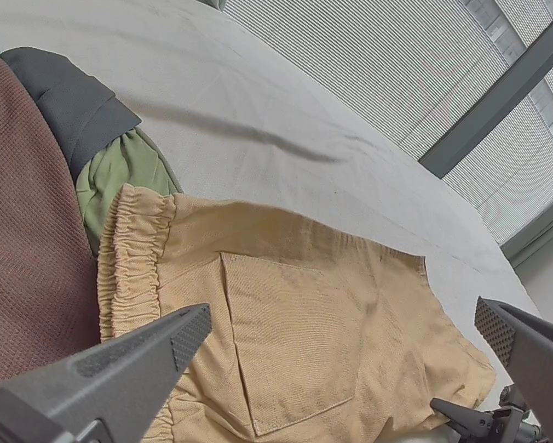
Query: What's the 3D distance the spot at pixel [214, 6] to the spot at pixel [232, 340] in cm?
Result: roughly 104.0 cm
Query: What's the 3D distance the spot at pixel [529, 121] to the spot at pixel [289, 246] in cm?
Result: roughly 160.8 cm
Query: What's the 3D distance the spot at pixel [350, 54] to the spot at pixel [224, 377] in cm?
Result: roughly 117.0 cm
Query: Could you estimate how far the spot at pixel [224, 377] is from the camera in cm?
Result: roughly 15.6 cm
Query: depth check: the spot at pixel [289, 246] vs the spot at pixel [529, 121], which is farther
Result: the spot at pixel [529, 121]
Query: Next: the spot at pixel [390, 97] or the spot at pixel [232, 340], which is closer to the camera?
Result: the spot at pixel [232, 340]
